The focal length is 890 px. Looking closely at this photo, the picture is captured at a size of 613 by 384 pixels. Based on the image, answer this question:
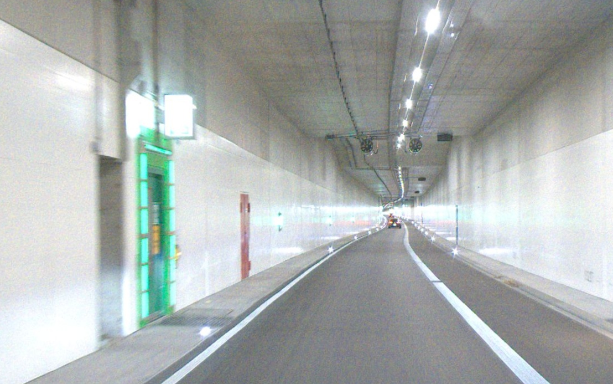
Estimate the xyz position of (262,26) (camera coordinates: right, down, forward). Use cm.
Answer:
(-81, -295, 1693)

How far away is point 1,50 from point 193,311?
7.53 m

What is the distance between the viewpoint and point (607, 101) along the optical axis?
16.3 m

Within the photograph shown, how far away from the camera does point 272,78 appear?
910 inches

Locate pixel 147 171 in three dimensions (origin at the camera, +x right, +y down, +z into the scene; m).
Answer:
(-2.17, -0.27, 12.53)

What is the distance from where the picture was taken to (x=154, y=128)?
1294cm

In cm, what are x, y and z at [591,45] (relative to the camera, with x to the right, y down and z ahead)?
(568, -280, 1752)

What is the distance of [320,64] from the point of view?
21.1 m

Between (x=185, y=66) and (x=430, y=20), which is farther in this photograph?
(x=430, y=20)

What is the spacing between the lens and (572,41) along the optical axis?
18.1 m

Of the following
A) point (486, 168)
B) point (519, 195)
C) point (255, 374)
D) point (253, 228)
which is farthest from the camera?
point (486, 168)

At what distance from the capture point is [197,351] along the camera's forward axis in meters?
10.6

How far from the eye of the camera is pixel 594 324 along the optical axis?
13065 millimetres

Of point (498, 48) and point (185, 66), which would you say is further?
point (498, 48)

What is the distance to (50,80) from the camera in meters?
8.89

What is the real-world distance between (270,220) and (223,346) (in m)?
15.9

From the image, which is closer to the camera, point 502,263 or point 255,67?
point 255,67

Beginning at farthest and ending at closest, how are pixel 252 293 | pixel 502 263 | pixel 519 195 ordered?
pixel 502 263, pixel 519 195, pixel 252 293

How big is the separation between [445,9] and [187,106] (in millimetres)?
5181

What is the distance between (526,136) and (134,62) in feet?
53.3

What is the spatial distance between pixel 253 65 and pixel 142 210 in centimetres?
945

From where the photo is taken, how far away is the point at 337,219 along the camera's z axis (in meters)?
60.6

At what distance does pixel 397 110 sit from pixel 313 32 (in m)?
11.5
